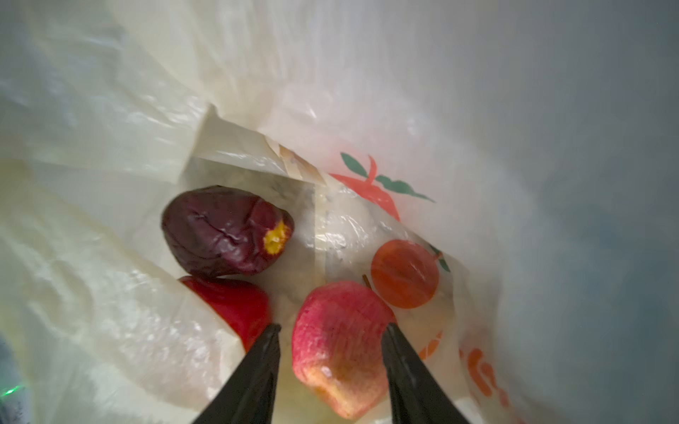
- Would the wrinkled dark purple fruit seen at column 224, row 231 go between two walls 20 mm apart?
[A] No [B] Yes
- A
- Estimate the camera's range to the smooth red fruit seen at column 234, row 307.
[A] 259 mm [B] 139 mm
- B
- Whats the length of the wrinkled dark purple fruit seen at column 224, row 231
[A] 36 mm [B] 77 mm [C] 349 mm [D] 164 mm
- B
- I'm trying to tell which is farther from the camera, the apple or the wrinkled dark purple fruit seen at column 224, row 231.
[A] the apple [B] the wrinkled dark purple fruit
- B
